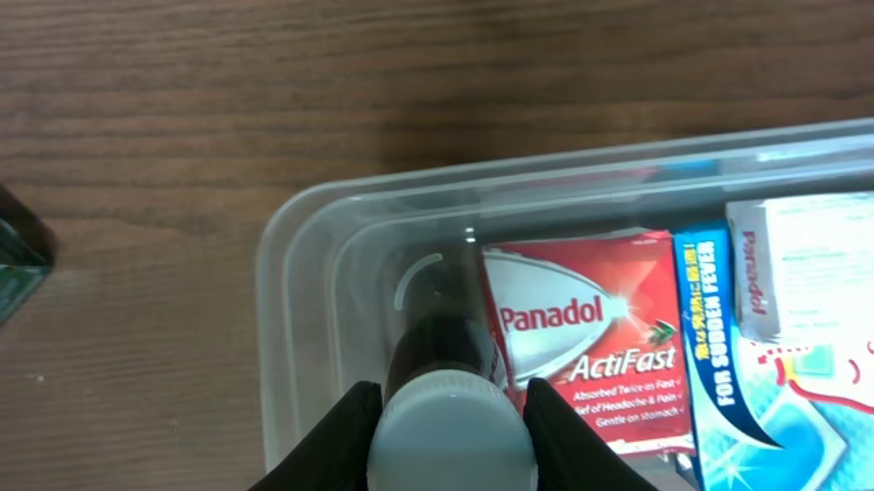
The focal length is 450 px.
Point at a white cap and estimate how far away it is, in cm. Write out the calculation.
Pixel: (451, 443)
Opposite edges: (376, 430), (526, 430)
Apparent size = 526 − 376 = 150 px
Physical size ≈ 2.5 cm
Depth = focal length × physical size ÷ apparent size = 450 × 2.5 ÷ 150 = 7.5 cm
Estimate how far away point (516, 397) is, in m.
0.154
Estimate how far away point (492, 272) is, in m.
0.159
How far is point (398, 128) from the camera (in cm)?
20.4
